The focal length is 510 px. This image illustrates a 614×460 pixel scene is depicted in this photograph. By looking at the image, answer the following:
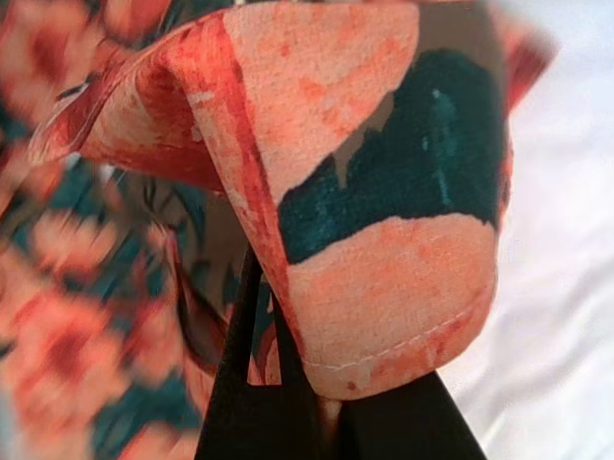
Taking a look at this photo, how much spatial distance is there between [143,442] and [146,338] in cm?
8.2

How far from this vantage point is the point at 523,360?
1.315 ft

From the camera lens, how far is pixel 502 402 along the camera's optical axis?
1.302 feet

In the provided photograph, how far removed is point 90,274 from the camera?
1.271 feet

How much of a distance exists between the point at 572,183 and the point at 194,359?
31.5 cm

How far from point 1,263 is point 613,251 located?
48.2 centimetres

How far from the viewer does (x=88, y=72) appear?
1.239 ft

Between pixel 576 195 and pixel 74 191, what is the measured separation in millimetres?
382

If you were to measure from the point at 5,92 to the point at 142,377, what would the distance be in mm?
250

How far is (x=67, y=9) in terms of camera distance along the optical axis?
38.7 cm

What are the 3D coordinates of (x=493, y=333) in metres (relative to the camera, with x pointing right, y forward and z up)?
(0.141, 0.399, -0.079)

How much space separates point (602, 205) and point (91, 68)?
15.84 inches

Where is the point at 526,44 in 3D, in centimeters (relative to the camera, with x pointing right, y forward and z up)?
(16.2, 39.8, 13.8)

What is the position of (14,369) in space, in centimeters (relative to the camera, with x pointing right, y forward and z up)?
(-24.0, 40.0, -11.5)

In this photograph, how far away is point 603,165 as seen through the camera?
1.336 ft

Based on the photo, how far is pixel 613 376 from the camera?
405 millimetres

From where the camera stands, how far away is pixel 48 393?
1.282 ft

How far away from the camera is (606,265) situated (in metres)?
0.407
